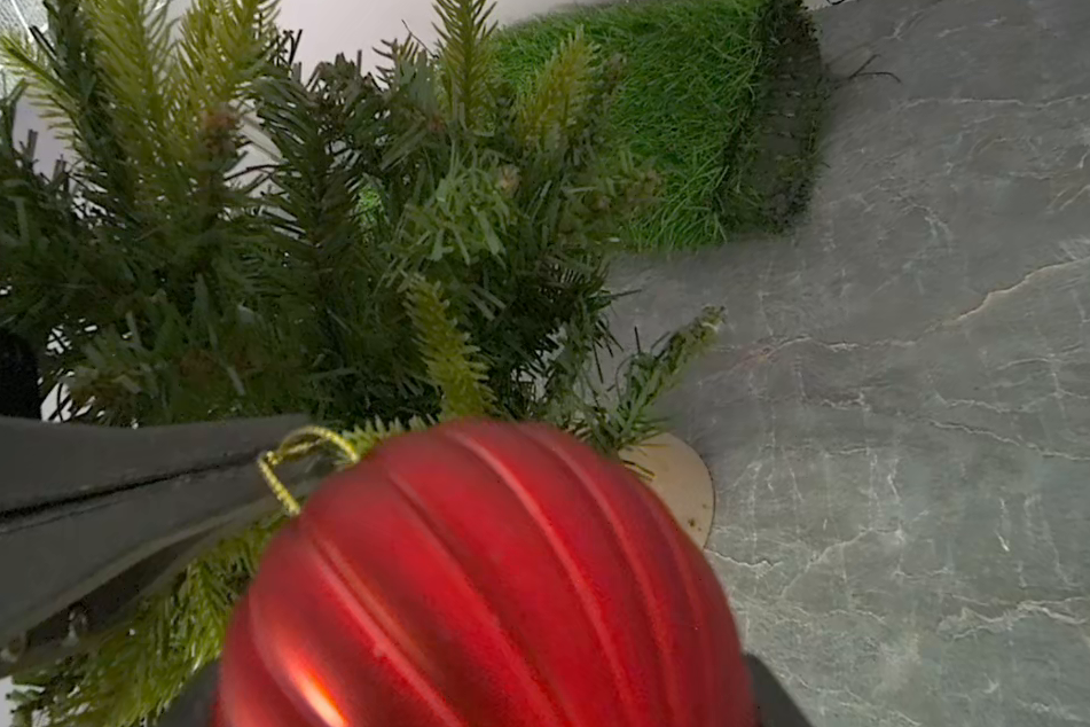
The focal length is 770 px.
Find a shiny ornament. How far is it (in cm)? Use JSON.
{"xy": [483, 722], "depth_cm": 6.7}
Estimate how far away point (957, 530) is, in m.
0.316
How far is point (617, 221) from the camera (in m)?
0.209
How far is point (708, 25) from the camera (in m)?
0.446
